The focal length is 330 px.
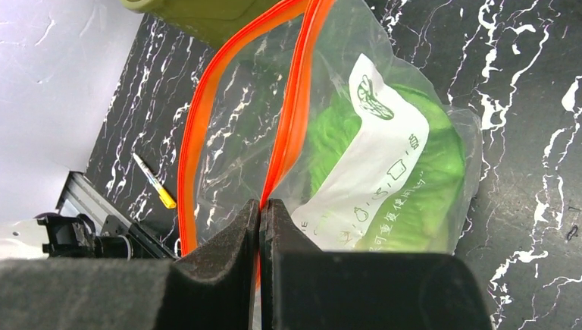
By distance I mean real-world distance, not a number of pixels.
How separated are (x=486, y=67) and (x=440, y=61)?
44 mm

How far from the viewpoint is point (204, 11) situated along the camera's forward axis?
0.404 m

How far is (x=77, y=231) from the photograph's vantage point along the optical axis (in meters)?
0.475

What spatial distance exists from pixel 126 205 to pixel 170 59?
0.288m

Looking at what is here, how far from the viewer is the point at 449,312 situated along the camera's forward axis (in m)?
0.031

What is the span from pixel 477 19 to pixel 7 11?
737mm

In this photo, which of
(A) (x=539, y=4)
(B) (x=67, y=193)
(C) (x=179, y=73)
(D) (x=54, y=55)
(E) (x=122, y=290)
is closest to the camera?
(E) (x=122, y=290)

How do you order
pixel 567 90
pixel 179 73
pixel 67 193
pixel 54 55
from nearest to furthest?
pixel 567 90 < pixel 179 73 < pixel 54 55 < pixel 67 193

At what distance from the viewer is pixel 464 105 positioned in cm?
32.6

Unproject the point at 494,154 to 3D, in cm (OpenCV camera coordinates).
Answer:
(18.6, -1.0, 30.5)

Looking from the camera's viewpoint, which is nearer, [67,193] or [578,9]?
[578,9]

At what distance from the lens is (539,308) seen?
26.6cm

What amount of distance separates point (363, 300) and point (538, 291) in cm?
31.8

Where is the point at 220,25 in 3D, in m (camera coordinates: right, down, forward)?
(-0.094, -0.186, 0.434)

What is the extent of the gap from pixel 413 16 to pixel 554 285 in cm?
29.4

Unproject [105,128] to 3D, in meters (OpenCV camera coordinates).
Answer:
(-0.404, -0.079, 0.699)

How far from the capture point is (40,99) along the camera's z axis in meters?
0.640

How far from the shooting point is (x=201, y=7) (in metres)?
0.397

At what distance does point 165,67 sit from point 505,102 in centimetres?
55.4

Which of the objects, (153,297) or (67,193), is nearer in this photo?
(153,297)

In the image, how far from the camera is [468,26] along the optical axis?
0.339 m

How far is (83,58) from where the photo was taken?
26.53 inches

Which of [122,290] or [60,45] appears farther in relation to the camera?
[60,45]
